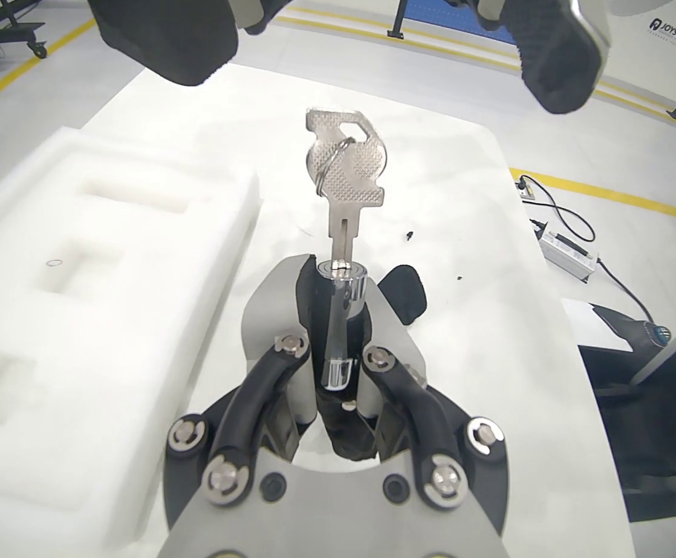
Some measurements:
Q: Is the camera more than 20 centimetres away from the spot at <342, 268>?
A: No.
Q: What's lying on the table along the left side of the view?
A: A white foam block with cutouts
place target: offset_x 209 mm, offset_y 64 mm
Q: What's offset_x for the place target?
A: 209 mm
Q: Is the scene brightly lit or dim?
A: Brightly lit
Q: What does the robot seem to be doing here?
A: Handling a lock with a key
